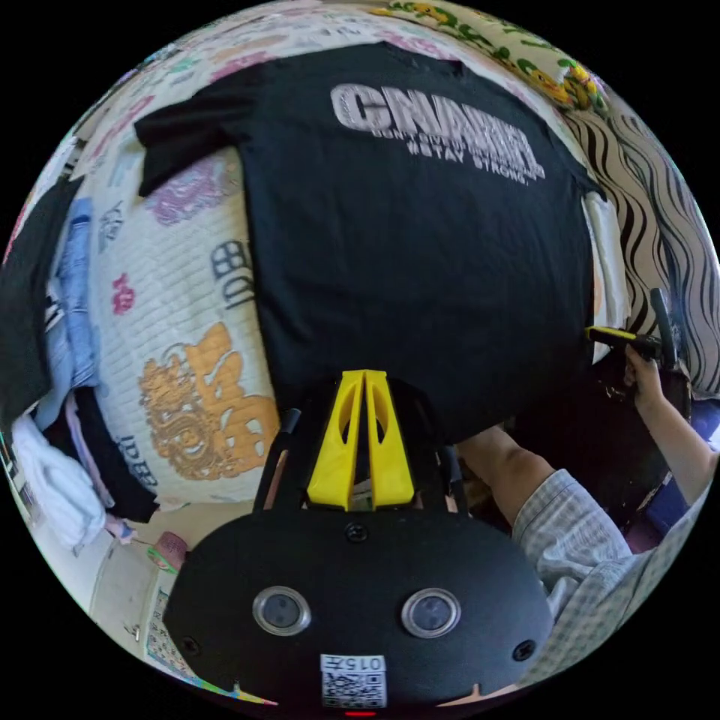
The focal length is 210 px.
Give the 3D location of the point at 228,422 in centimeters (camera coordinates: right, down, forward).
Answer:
(-15.2, 6.3, 20.6)

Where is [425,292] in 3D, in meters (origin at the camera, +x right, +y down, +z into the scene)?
(0.067, -0.078, 0.208)

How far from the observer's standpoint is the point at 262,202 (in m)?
0.154

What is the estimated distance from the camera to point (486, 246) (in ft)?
0.673

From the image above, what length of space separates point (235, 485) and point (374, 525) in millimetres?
272

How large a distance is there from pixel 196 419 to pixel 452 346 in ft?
1.027

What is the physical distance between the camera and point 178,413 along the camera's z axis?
0.193m

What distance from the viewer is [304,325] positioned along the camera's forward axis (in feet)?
0.637

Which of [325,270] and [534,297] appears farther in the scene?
[534,297]

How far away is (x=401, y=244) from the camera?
0.191m

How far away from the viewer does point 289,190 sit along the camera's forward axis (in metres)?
0.157

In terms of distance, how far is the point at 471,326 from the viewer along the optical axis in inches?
8.92

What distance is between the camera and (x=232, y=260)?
17.0 centimetres

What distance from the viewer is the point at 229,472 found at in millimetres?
216

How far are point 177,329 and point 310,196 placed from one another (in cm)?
20.0

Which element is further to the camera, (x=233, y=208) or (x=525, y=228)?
(x=525, y=228)

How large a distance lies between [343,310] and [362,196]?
122mm

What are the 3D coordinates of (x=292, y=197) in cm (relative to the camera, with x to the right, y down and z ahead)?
(-6.8, -16.6, 16.0)

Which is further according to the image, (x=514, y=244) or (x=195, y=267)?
(x=514, y=244)

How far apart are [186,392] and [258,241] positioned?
0.183 meters

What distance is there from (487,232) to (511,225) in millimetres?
55
